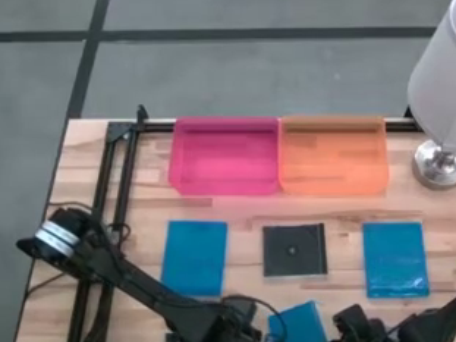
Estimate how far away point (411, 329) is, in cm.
70.1
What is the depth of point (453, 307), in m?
0.680
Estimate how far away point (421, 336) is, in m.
0.693
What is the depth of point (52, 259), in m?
0.671
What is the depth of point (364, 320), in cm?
81.7
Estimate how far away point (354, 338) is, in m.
0.792
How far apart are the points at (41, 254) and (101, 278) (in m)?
0.095
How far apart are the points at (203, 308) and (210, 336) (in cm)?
4.7
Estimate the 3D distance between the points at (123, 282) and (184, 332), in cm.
12.2
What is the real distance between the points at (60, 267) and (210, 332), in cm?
24.1
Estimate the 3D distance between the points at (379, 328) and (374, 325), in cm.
1.0
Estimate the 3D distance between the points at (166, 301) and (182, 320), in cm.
4.0
